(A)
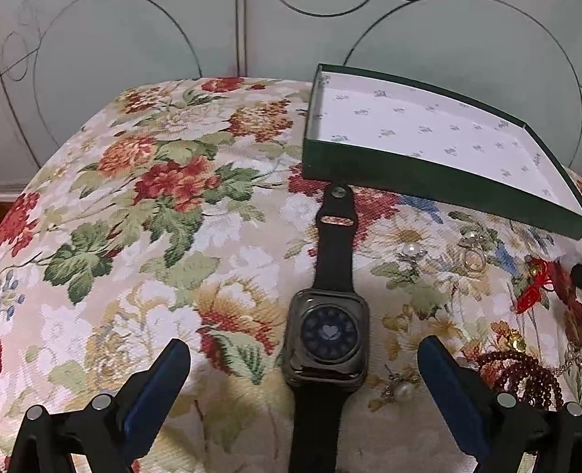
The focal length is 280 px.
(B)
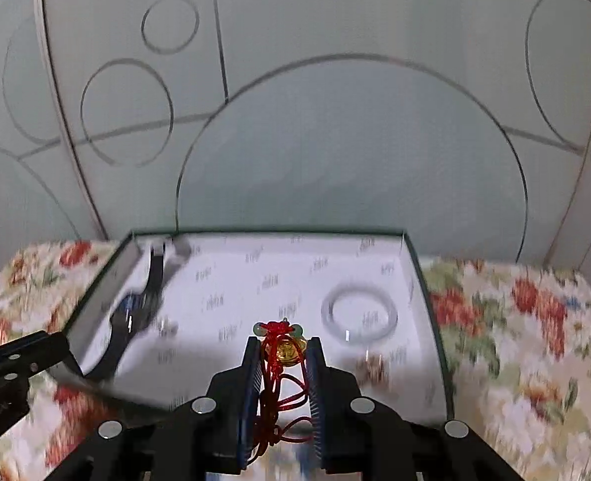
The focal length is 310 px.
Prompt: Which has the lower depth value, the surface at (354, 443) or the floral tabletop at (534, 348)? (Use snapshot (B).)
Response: surface at (354, 443)

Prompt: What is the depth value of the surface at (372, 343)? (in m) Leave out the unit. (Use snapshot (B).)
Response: 0.245

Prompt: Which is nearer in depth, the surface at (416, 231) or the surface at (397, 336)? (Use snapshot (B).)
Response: surface at (397, 336)

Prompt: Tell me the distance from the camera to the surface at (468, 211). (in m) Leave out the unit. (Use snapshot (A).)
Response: 0.203

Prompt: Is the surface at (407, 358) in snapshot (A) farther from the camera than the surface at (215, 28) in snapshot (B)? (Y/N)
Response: N

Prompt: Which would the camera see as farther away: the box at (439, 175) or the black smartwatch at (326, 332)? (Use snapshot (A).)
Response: box

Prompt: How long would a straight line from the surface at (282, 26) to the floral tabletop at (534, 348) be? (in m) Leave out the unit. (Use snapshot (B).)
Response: 0.403

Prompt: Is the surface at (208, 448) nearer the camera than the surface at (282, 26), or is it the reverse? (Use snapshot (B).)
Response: surface at (208, 448)

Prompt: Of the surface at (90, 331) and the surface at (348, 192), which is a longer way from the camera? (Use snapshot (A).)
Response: surface at (348, 192)

